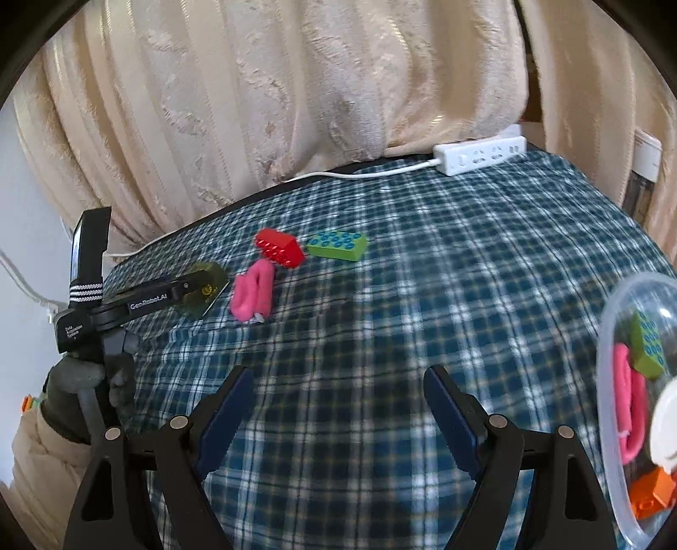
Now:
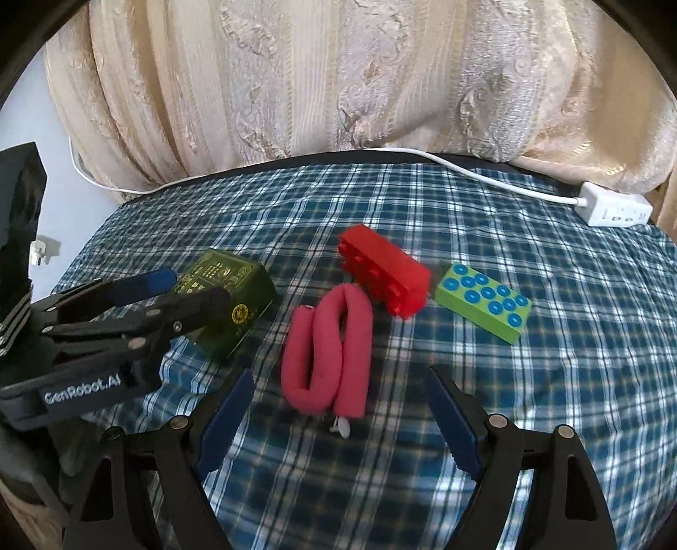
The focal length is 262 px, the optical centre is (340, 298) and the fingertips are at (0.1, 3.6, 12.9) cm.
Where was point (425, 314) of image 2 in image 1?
[305, 262]
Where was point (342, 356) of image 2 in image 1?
[258, 290]
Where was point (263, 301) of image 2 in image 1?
[221, 283]
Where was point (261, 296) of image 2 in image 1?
[219, 280]
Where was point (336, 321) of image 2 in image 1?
[254, 277]
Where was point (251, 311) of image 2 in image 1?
[214, 288]
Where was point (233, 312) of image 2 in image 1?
[202, 289]
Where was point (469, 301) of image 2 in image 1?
[323, 246]
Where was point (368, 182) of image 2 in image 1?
[282, 205]
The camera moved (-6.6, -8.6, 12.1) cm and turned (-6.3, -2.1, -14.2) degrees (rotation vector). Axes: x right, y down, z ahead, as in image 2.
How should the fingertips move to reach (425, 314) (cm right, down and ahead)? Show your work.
Match in image 1: (305, 262)
Lens distortion: small
Without the rotation = (305, 262) rotated by (6.3, 2.1, 14.2) degrees = (328, 226)
Parallax in x = 328 - 425 = -97 px
Pixels from centre = 328 - 340 = -12 px
Depth = (focal length * move right - pixels from centre * move ahead) / parallax = (262 * (-6.6) - (-12) * 12.1) / (-97) = (-1729.2 - (-145.2)) / (-97) = -1584 / (-97) = 16.3 cm
Right of the camera: about 5.5 cm
Down from the camera: about 1.0 cm
Offset = (right, down, depth) - fingertips = (5.5, 1.0, 16.3) - (0.1, 3.6, 12.9) = (5.4, -2.6, 3.4) cm
Is that point where the fingertips would close? no
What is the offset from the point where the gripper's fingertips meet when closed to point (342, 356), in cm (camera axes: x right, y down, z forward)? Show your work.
Match in image 1: (258, 290)
Lens distortion: small
Without the rotation = (258, 290) rotated by (6.3, 2.1, 14.2) degrees = (275, 243)
Parallax in y = 243 - 356 = -113 px
Pixels from centre = 243 - 298 = -55 px
Depth = (focal length * move down - pixels from centre * move ahead) / parallax = (262 * (-8.6) - (-55) * 12.1) / (-113) = (-2253.2 - (-665.5)) / (-113) = -1587.7 / (-113) = 14.1 cm
Right of the camera = (x - centre x) * depth / focal length = (342 - 340) * 14.1 / 262 = 0.1 cm
Down from the camera = (y - centre y) * depth / focal length = (356 - 298) * 14.1 / 262 = 3.1 cm
Offset = (right, down, depth) - fingertips = (0.1, 3.1, 14.1) - (0.1, 3.6, 12.9) = (0.0, -0.5, 1.2) cm
Is that point where the fingertips would close? maybe
